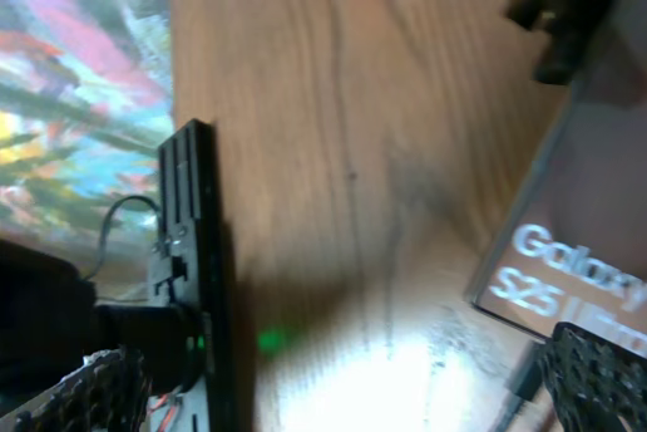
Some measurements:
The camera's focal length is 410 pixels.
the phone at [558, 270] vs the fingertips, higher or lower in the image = higher
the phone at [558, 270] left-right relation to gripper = right
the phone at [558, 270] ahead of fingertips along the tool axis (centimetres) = 5.5
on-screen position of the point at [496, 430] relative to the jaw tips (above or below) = below
